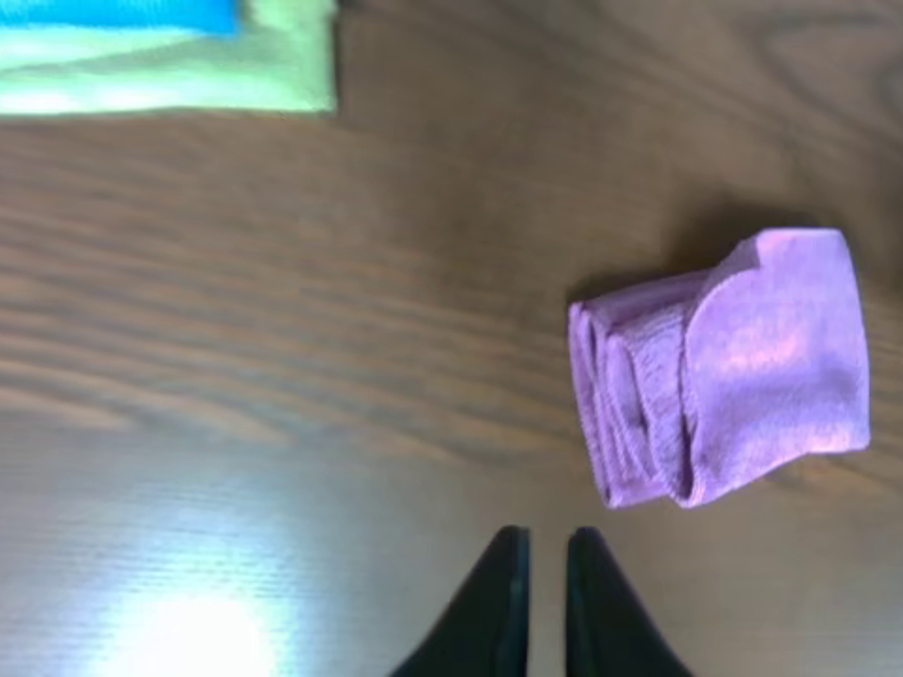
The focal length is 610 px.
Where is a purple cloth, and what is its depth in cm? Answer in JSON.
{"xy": [721, 363], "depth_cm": 28.5}
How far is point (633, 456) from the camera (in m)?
0.284
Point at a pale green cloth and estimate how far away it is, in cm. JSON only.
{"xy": [47, 72], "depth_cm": 21.4}
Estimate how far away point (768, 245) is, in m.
0.283
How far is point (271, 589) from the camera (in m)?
0.262
